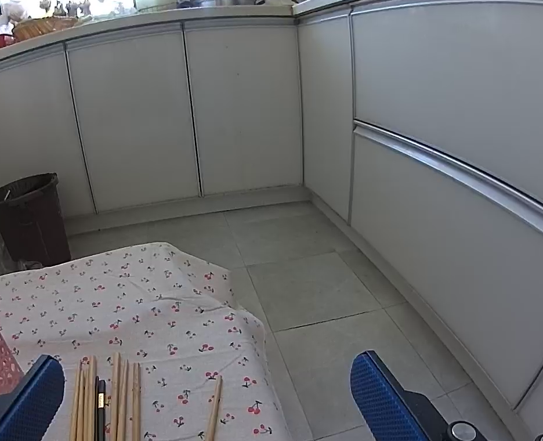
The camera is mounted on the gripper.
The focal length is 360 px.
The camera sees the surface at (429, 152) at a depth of 0.683 metres.
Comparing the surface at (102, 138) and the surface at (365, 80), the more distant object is the surface at (102, 138).
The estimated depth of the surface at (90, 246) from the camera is 1.179 metres.
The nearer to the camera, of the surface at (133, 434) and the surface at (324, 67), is the surface at (133, 434).
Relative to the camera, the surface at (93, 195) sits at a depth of 1.209 metres.
